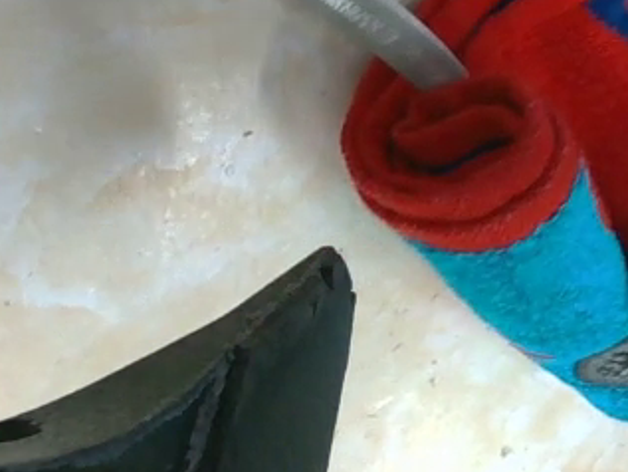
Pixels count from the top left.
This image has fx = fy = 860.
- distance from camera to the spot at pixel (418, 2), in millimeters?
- Around 187 millimeters
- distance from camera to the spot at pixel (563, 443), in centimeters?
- Around 28.9 centimeters
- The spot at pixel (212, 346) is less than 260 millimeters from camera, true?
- Yes
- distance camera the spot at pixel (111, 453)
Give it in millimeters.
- Around 72 millimeters
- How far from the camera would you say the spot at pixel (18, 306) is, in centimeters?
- Around 17.7 centimeters
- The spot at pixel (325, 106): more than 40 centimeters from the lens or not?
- No
